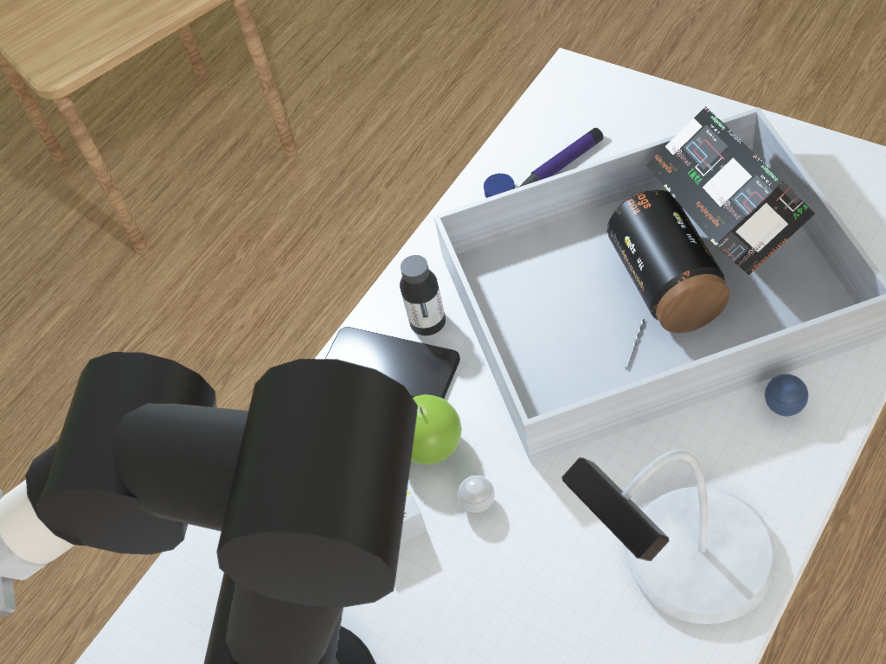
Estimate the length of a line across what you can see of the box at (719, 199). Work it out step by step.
Physical span ≈ 9.1 cm
Endpoints: (696, 223), (760, 159)
Span in the image = √((760 - 696)² + (223 - 159)²) = 91 px
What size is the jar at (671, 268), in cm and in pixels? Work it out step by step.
Physical span ≈ 16.0 cm
Endpoints: (630, 198), (705, 324)
Span in the image = √((705 - 630)² + (324 - 198)²) = 147 px
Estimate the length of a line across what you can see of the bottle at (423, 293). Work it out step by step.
Physical span ≈ 4.1 cm
Endpoints: (402, 299), (438, 290)
Span in the image = √((438 - 402)² + (299 - 290)²) = 37 px
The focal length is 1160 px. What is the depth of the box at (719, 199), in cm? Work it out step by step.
Distance from the camera = focal length × physical span / span in the image = 1160 × 9.1 / 91 = 116.0 cm
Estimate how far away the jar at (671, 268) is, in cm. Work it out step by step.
Distance from the camera = focal length × physical span / span in the image = 1160 × 16.0 / 147 = 126.3 cm
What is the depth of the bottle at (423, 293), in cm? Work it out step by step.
Distance from the camera = focal length × physical span / span in the image = 1160 × 4.1 / 37 = 128.5 cm
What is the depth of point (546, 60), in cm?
256.0
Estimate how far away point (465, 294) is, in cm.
125.8
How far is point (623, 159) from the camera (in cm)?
133.2
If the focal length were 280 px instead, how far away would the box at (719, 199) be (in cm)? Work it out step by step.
Distance from the camera = focal length × physical span / span in the image = 280 × 9.1 / 91 = 28.0 cm
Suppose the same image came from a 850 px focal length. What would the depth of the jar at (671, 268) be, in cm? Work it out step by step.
Distance from the camera = focal length × physical span / span in the image = 850 × 16.0 / 147 = 92.5 cm
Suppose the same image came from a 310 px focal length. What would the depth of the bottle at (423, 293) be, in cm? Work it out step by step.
Distance from the camera = focal length × physical span / span in the image = 310 × 4.1 / 37 = 34.4 cm
